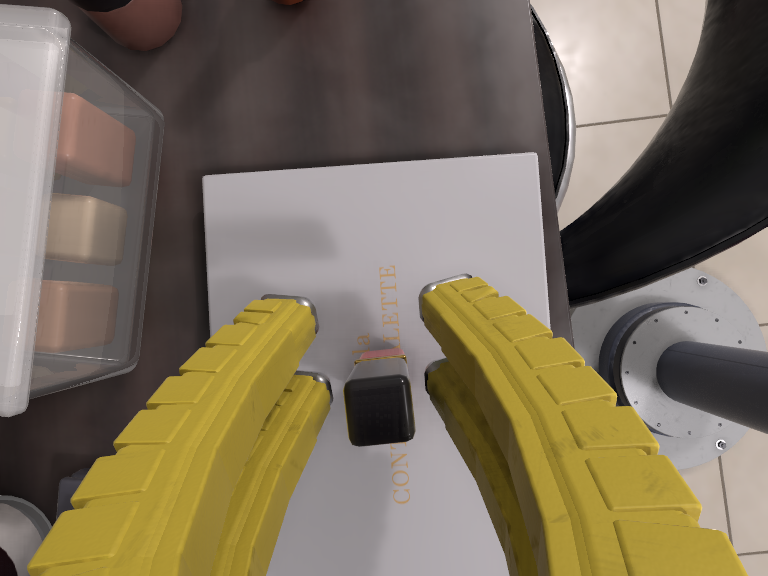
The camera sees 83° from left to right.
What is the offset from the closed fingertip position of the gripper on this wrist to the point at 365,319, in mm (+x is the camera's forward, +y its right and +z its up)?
(54, -5, 7)

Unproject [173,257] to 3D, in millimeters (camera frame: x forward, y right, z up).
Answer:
(220, -107, 15)

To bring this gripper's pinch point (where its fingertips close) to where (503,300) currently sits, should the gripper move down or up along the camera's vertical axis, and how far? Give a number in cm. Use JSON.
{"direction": "up", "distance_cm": 1.8}

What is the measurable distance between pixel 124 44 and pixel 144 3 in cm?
3.1

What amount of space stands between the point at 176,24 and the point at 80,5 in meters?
0.043

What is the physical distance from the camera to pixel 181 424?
89 millimetres

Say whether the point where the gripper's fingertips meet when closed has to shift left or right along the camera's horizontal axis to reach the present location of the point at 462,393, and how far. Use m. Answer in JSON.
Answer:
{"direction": "right", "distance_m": 0.028}

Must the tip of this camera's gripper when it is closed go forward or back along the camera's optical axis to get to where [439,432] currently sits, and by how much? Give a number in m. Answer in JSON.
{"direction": "forward", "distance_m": 0.052}

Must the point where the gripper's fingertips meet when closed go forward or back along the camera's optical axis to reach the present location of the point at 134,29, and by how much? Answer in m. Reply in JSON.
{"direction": "forward", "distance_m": 0.061}

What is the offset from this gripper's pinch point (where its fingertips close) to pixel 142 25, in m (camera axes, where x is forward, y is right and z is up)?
(0.060, -0.111, 0.146)

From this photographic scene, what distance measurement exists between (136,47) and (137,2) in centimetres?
3.0

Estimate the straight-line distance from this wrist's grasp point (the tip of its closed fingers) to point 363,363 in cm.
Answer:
1.5

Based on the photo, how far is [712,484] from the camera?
1161 mm

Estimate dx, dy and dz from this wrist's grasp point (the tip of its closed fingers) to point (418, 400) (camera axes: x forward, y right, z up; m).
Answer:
(0.052, 0.019, -0.030)

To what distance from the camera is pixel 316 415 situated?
0.458 ft

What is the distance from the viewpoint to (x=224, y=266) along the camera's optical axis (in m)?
0.202

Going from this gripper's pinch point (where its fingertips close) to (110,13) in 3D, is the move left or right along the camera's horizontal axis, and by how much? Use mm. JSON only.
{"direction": "left", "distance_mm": 119}

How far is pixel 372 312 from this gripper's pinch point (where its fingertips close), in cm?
5.5

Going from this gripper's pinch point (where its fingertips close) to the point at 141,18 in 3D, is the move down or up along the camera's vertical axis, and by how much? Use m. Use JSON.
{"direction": "up", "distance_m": 0.147}

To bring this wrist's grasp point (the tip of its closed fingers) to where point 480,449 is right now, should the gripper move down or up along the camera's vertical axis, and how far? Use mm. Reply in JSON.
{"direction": "down", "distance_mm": 22}
